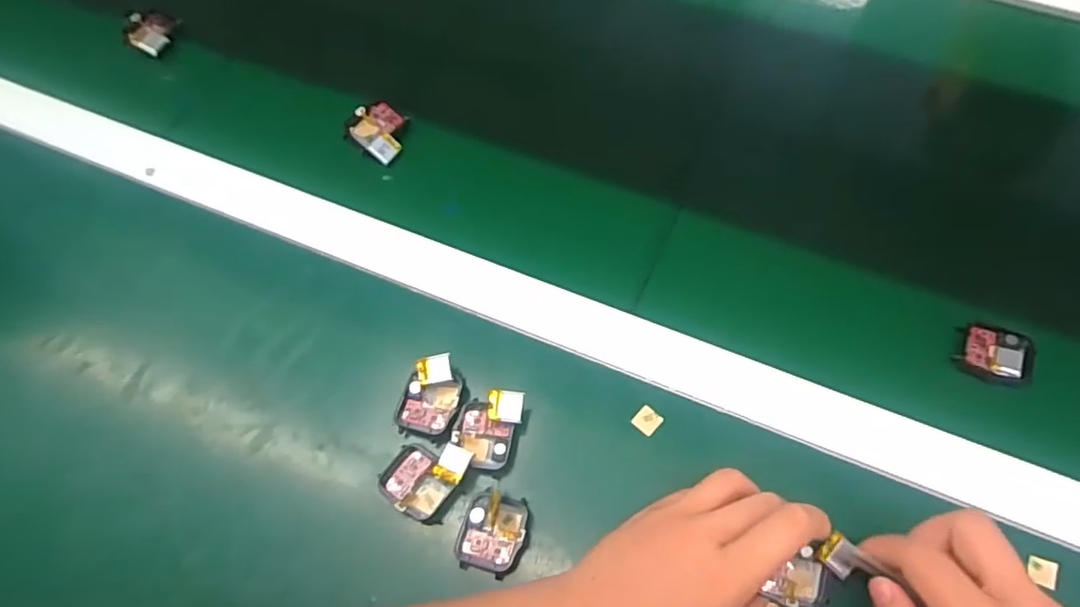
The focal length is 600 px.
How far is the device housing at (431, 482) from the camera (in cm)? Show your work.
Edges: (449, 442), (400, 513)
True size ≈ 5.4 cm
Size in pixels = sqrt((449 - 400)^2 + (513 - 442)^2) = 86 px
Distance from the camera = focal length * true size / size in pixels = 600 * 5.4 / 86 = 37.7 cm
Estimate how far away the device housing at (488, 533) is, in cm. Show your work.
Edges: (493, 488), (464, 569)
True size ≈ 5.2 cm
Size in pixels = sqrt((493 - 464)^2 + (569 - 488)^2) = 86 px
Distance from the camera = focal length * true size / size in pixels = 600 * 5.2 / 86 = 36.3 cm
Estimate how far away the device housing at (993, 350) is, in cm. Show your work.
Edges: (958, 345), (1033, 364)
True size ≈ 5.1 cm
Size in pixels = sqrt((1033 - 958)^2 + (364 - 345)^2) = 77 px
Distance from the camera = focal length * true size / size in pixels = 600 * 5.1 / 77 = 39.7 cm
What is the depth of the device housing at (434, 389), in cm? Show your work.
Edges: (447, 352), (420, 435)
True size ≈ 5.7 cm
Size in pixels = sqrt((447 - 420)^2 + (435 - 352)^2) = 87 px
Distance from the camera = focal length * true size / size in pixels = 600 * 5.7 / 87 = 39.3 cm
